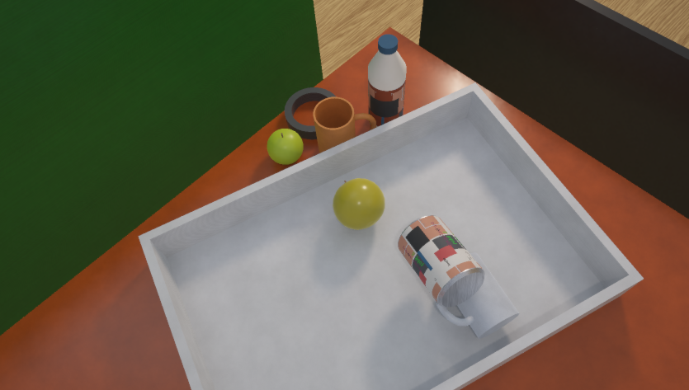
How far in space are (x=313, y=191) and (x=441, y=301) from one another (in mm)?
310

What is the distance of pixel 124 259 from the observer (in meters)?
0.830

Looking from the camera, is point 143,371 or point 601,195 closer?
point 143,371

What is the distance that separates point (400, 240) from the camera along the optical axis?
0.713 metres

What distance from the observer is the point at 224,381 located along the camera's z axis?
0.728m

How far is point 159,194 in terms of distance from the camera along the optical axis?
125.3 centimetres

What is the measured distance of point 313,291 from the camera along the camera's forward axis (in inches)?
30.91

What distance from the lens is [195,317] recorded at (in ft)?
2.543

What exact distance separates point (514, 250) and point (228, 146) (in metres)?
0.810

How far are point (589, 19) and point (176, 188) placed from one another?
0.978m

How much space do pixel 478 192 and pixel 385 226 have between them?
16.8cm

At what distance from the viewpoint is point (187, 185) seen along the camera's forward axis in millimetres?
1312

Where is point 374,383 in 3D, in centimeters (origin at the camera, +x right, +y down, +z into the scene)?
(4.2, 26.4, 71.6)

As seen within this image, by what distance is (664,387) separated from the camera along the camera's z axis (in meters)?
0.697

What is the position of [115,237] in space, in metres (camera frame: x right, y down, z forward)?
(-0.552, 0.103, 1.233)

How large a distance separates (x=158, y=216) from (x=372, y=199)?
371 mm

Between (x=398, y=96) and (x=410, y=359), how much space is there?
0.415 metres

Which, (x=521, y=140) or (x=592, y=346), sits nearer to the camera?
(x=592, y=346)

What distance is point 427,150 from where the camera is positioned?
89.9cm

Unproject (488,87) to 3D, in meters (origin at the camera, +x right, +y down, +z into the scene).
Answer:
(0.321, -0.240, 1.144)
